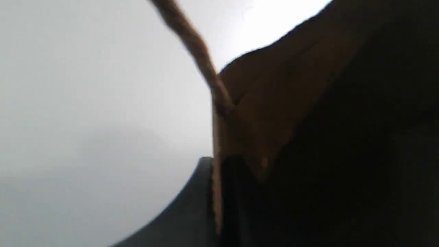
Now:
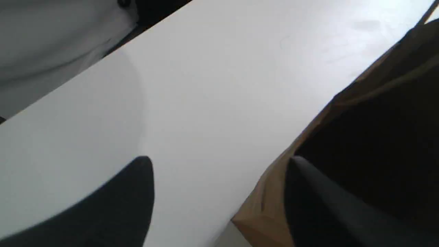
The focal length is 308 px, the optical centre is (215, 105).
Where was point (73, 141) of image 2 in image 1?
out of view
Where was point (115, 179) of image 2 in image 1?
on the gripper
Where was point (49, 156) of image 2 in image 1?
out of view
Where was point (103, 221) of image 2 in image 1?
on the gripper
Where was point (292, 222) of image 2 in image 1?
on the gripper
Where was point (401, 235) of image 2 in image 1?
on the gripper
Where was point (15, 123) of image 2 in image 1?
out of view
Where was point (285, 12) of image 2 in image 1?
out of view
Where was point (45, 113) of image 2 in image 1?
out of view
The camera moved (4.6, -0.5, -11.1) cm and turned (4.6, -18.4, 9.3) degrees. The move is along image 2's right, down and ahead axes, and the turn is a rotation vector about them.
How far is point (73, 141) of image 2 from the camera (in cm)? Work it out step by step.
In image 1: out of view, so can't triangulate
Estimated depth ~ 45.2 cm
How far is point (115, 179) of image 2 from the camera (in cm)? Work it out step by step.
In image 1: it moves with the camera, so can't triangulate
Estimated depth ~ 9.6 cm
